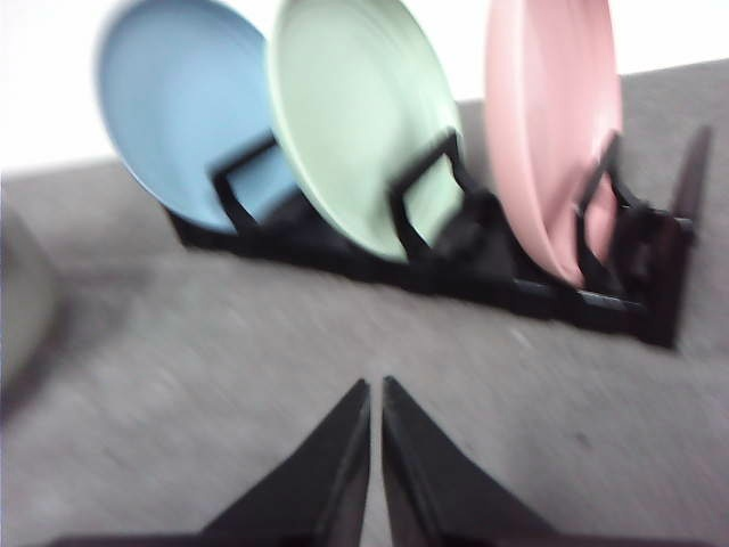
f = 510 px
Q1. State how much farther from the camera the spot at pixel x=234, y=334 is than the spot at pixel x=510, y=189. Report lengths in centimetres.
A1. Depth difference is 11.2 centimeters.

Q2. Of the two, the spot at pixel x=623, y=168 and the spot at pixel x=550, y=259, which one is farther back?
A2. The spot at pixel x=623, y=168, by depth.

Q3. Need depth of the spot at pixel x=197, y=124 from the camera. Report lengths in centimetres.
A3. 45.0 centimeters.

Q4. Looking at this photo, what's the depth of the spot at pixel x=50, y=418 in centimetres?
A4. It's about 31.5 centimeters away.

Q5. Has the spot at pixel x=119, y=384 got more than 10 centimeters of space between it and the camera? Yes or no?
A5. Yes

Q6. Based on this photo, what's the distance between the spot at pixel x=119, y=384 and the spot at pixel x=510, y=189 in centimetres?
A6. roughly 26.8 centimeters

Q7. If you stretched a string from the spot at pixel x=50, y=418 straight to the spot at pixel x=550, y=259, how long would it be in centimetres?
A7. roughly 30.7 centimeters

